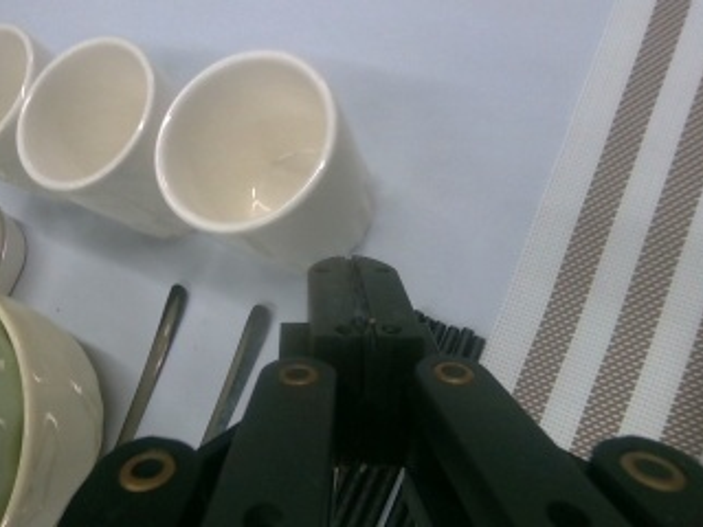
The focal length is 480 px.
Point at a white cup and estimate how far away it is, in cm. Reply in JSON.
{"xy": [262, 170], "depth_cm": 21.2}
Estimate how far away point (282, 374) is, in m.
0.072
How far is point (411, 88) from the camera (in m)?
0.211
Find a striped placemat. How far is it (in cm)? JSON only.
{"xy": [635, 310], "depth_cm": 16.4}
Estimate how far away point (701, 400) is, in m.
0.153
